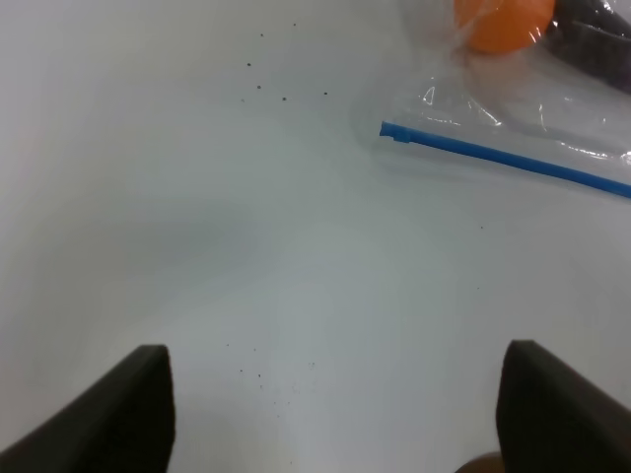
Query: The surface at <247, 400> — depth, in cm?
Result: roughly 34.1 cm
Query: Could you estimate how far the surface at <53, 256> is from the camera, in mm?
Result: roughly 394 mm
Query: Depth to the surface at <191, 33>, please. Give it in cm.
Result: roughly 52.5 cm
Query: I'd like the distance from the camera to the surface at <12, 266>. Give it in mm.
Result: roughly 389 mm
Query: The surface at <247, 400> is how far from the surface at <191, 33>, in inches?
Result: roughly 13.2 in
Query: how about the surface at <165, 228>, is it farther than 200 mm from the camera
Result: yes
